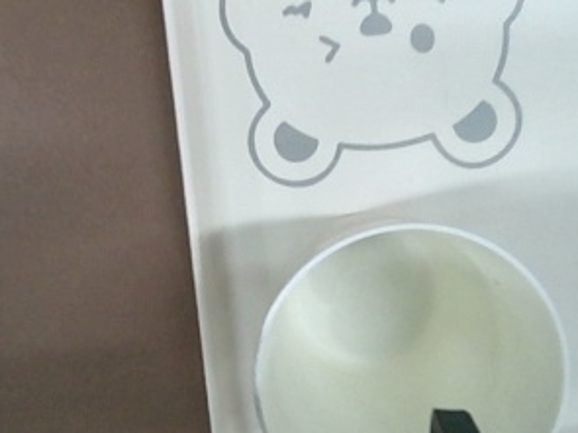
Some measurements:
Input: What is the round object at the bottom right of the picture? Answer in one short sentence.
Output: It is a white cup or similar open container.
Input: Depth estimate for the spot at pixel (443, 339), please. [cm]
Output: 27.3 cm
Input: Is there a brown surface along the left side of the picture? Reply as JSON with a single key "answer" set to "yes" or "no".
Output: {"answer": "yes"}
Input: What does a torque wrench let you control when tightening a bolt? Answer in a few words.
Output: How much torque is applied
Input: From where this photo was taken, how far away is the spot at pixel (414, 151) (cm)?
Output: 26.4 cm
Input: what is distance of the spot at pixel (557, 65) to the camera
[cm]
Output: 26.1 cm
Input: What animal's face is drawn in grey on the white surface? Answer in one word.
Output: Bear
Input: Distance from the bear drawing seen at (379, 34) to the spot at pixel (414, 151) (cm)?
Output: 4.2 cm
